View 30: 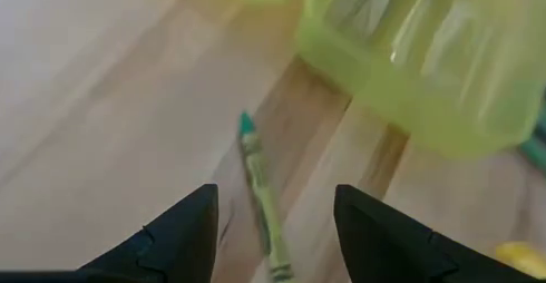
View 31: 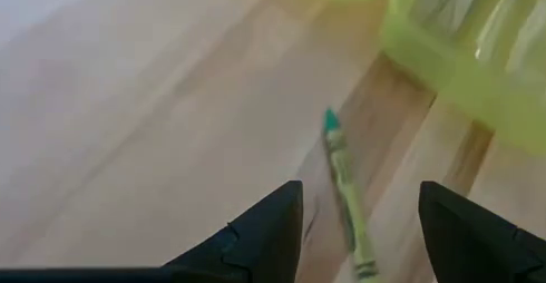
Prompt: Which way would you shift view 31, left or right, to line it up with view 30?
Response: left

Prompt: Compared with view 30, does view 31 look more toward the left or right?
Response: left

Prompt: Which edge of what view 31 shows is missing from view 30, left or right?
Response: left

